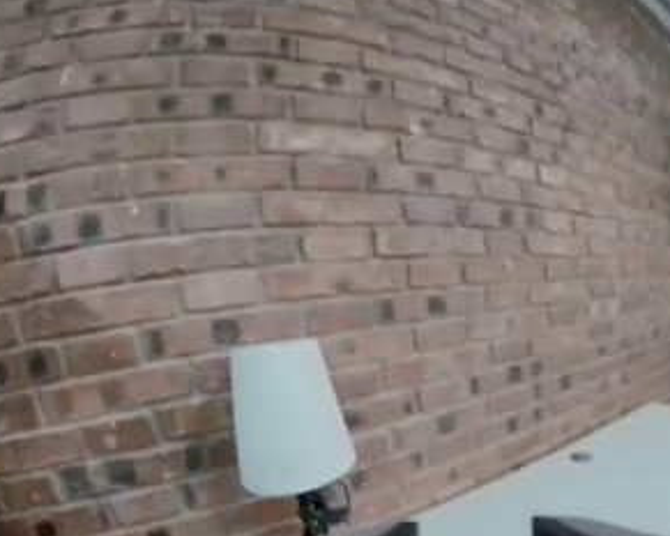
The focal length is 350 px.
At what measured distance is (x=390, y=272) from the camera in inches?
24.37

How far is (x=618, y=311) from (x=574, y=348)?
24.2 cm

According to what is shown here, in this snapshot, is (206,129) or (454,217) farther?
(454,217)

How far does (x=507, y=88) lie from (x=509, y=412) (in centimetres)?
77.1

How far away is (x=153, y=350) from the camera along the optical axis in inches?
20.24

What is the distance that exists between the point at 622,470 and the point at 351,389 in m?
0.626

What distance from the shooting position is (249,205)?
1.885 ft

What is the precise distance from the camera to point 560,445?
0.669 m

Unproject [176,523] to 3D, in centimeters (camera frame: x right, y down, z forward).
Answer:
(-28.3, 37.8, 47.5)

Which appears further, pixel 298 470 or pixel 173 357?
pixel 173 357

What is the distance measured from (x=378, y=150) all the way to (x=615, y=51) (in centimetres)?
108.8

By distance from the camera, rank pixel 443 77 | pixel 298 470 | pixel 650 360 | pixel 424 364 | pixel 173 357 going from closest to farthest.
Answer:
pixel 298 470, pixel 173 357, pixel 424 364, pixel 443 77, pixel 650 360

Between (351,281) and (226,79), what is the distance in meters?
0.395

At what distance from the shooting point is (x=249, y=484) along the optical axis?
1.314ft

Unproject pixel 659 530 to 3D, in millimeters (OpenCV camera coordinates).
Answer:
(498, 419, 285)

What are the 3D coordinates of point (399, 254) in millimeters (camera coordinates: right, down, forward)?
(113, -27, 627)

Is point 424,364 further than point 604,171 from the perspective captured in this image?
No

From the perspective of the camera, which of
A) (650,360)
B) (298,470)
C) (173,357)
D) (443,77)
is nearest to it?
(298,470)

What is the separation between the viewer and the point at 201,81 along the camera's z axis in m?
0.576

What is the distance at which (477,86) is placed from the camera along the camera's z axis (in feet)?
2.356

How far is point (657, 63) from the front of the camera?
3.377 ft

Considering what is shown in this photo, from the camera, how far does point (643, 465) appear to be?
0.467 metres

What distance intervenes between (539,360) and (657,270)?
691mm
